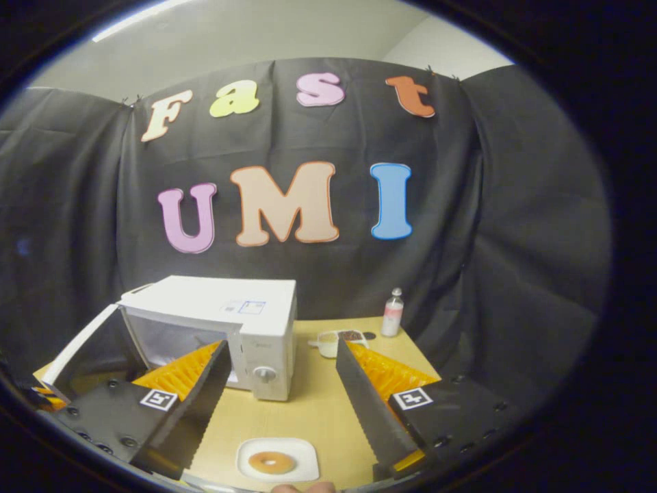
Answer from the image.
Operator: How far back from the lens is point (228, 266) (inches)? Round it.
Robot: 31 in
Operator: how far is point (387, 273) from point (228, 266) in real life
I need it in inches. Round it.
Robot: 25 in
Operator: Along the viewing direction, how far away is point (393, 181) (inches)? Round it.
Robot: 31 in
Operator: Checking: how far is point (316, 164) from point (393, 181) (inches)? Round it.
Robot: 12 in
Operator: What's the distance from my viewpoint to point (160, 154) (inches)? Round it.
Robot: 25 in
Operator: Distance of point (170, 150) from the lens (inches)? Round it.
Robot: 25 in
